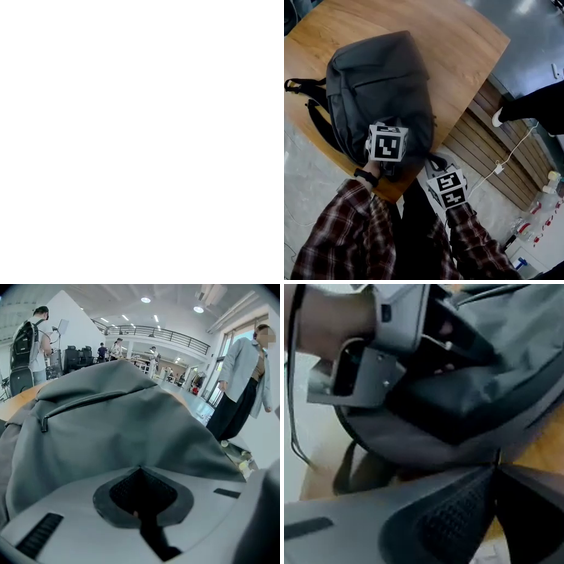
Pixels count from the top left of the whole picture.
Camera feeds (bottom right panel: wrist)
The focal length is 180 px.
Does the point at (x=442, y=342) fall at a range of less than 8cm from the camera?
No.
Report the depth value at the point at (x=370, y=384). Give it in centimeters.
15.2cm.
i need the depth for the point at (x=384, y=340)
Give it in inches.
5.0in.
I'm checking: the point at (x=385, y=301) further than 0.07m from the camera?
Yes.
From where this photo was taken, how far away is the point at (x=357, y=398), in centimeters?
15.4cm.
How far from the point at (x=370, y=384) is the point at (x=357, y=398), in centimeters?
1.6cm.
